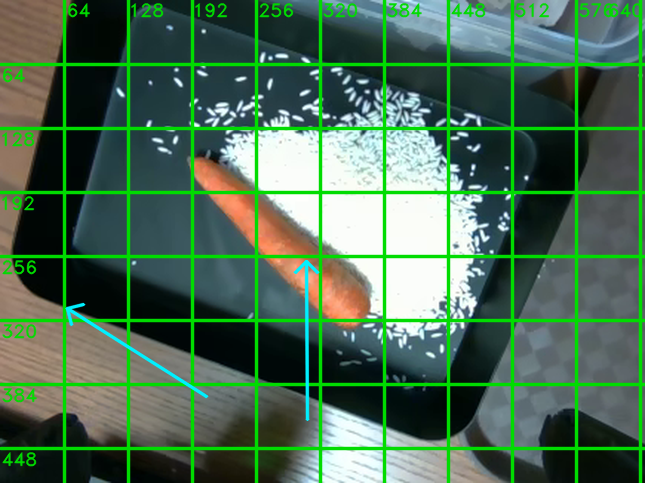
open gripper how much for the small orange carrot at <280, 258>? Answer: Roughly 2.5 centimetres.
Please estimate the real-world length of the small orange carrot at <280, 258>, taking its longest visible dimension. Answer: Roughly 13.4 centimetres.
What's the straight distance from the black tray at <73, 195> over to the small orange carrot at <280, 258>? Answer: Roughly 13.5 centimetres.
